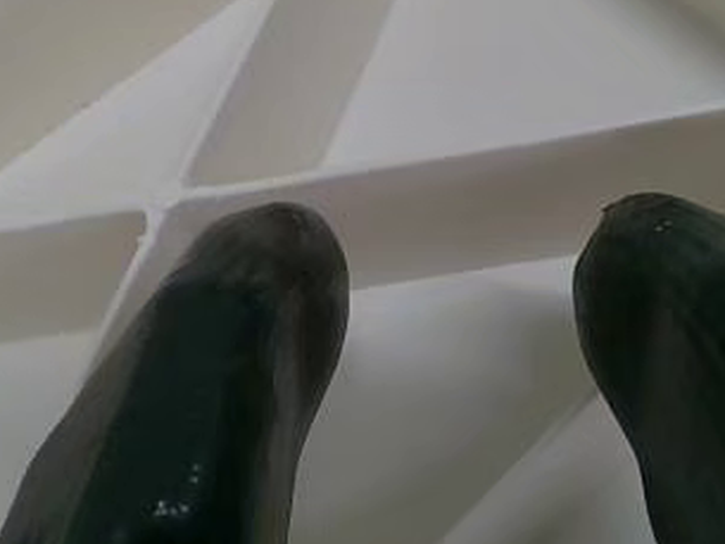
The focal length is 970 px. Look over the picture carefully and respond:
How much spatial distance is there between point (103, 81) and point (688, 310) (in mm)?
111

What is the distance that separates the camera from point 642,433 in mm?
86

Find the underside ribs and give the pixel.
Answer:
(559,184)

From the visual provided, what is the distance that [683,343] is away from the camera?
74 mm

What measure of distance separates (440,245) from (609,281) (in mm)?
43

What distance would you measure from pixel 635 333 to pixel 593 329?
0.01 m

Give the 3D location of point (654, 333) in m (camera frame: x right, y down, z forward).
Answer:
(0.024, 0.005, 0.079)

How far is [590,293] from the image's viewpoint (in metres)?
0.09

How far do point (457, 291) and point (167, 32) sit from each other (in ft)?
0.22

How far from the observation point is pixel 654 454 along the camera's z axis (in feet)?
0.27

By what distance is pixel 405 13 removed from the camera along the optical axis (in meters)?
0.16

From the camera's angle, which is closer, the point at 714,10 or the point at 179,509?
the point at 179,509

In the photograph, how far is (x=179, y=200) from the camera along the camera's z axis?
0.389 ft

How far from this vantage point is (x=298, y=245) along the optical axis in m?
0.09

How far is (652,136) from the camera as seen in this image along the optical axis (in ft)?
0.40

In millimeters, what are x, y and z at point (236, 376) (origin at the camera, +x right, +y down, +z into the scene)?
(-9, 7, 68)

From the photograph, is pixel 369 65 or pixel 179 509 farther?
pixel 369 65
